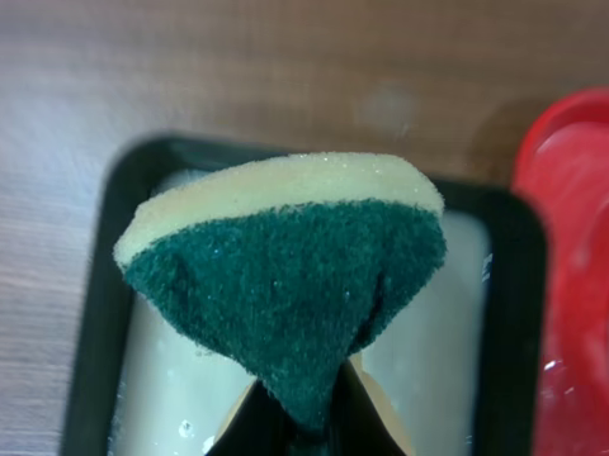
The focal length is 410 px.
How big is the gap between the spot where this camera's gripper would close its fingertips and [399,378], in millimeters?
124

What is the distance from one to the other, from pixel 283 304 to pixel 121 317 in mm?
149

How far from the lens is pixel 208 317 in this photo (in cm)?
6.4

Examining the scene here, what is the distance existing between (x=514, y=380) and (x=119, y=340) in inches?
7.07

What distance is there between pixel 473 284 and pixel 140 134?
0.608ft

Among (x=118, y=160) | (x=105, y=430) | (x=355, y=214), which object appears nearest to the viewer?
(x=355, y=214)

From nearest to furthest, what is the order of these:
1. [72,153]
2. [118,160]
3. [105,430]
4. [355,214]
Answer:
1. [355,214]
2. [118,160]
3. [105,430]
4. [72,153]

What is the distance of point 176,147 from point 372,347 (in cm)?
13.1

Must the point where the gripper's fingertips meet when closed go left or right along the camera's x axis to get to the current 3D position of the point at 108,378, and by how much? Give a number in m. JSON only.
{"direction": "left", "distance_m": 0.087}

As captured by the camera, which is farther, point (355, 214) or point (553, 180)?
point (553, 180)

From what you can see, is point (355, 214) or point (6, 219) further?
point (6, 219)

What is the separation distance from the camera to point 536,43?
0.749 ft

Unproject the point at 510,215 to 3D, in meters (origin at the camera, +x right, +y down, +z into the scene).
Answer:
(0.094, -0.005, 0.186)

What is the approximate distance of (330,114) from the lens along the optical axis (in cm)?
21.6

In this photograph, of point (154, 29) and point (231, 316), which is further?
point (154, 29)

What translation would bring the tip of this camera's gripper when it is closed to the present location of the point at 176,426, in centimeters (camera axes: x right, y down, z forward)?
(-6.0, 5.9, 9.8)

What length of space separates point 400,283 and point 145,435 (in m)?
0.178

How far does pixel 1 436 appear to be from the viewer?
19.1 centimetres

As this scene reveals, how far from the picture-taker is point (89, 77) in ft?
0.682

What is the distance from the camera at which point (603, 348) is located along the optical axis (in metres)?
0.213

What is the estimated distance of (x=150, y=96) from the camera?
209 mm

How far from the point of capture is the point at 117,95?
0.208 meters

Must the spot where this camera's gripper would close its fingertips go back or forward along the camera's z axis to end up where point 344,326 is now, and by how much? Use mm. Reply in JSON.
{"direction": "back", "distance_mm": 29}

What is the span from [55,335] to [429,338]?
0.596 ft

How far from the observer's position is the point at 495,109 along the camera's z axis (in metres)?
0.223

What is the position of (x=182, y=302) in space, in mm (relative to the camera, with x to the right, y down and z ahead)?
(-19, 11, 63)

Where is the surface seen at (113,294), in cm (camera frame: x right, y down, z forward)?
(-8.3, 2.9, 17.8)
